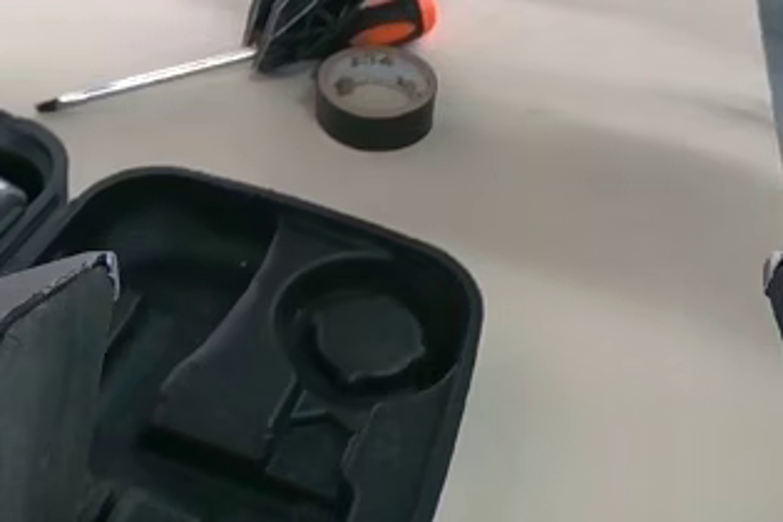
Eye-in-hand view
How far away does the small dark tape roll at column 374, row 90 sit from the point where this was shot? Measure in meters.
0.410 meters.
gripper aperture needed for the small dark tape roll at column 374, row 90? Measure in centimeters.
4.7 centimeters.
